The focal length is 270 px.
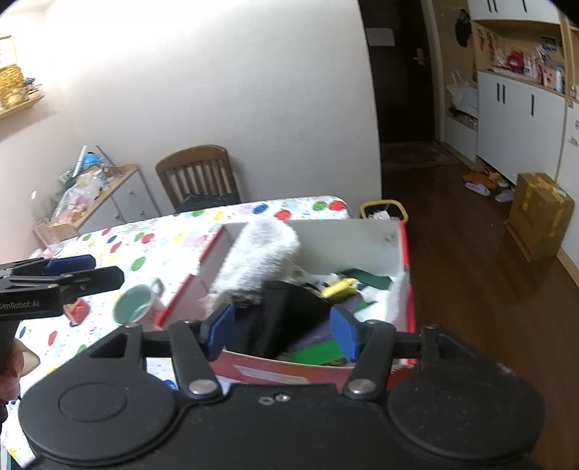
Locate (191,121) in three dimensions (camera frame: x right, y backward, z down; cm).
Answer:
(-45.2, -115.4, -61.2)

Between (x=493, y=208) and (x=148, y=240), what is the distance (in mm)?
2118

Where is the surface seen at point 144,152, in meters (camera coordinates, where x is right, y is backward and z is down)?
(-0.749, -1.243, -0.508)

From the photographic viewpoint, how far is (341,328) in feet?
0.344

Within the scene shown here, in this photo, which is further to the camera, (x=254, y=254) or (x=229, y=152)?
(x=229, y=152)

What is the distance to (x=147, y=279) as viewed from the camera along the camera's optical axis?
1.720 feet

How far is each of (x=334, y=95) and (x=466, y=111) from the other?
184.2 cm

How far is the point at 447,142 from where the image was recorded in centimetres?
235.3

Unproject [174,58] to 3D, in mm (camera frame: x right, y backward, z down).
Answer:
(-510, -943, -871)

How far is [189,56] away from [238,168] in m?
0.631

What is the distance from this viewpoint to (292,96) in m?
1.083

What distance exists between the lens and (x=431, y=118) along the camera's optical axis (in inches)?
94.21

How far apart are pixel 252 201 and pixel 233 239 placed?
1032 millimetres

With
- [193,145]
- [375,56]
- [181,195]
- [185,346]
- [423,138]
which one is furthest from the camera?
[423,138]

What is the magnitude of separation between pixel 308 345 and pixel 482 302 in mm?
1244

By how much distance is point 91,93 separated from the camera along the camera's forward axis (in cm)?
99.1

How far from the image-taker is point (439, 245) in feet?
4.634

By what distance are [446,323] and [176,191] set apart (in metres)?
1.524

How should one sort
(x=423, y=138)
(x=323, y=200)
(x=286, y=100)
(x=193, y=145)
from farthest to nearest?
(x=423, y=138)
(x=193, y=145)
(x=286, y=100)
(x=323, y=200)

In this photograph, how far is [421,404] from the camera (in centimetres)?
4.6

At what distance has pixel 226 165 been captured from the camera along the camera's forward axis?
118.2 centimetres
